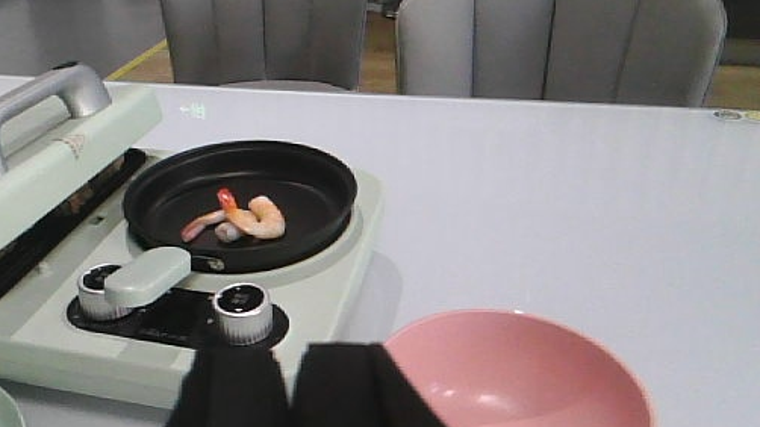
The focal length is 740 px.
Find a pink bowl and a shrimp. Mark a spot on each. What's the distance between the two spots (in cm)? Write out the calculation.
Pink bowl: pixel (527, 391), depth: about 41.3 cm
Shrimp: pixel (262, 220), depth: about 50.8 cm
Gap across the image: about 17.3 cm
Depth gap = 50.8 - 41.3 = 9.5 cm
Total distance = sqrt(gap across the image^2 + depth gap^2) = sqrt(17.3^2 + 9.5^2) = 19.7 cm
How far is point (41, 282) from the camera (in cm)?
46.7
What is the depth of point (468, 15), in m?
1.25
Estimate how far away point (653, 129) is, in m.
0.76
